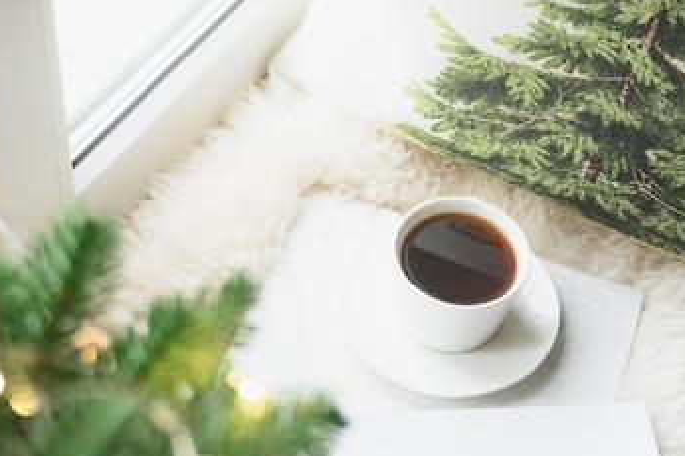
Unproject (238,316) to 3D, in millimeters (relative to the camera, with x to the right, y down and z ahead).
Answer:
(-34, 29, 370)

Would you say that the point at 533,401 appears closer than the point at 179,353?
No

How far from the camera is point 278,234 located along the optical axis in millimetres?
793

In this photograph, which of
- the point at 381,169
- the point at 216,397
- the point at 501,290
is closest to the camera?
the point at 216,397

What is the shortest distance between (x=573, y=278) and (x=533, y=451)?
149mm

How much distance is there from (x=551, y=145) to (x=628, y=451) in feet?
0.68

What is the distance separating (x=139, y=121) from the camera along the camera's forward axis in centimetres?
81

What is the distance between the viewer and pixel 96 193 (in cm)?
79

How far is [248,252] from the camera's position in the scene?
774 millimetres

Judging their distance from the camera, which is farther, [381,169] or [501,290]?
[381,169]

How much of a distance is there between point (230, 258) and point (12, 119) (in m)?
0.18

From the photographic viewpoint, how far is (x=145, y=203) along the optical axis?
0.82 metres

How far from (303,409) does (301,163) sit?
491 millimetres

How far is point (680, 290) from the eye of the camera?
2.59 ft

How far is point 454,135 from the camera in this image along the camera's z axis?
79 centimetres

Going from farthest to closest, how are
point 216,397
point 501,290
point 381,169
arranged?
point 381,169 → point 501,290 → point 216,397

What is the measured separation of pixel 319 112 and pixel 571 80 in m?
0.20

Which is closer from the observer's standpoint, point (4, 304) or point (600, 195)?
point (4, 304)

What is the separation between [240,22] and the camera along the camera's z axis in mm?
862

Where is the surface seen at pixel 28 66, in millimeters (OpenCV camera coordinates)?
(-184, -94, 662)

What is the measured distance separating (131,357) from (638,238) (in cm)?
51

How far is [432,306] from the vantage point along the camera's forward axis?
2.27 feet

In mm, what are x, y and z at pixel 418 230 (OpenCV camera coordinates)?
(48, 2, 722)
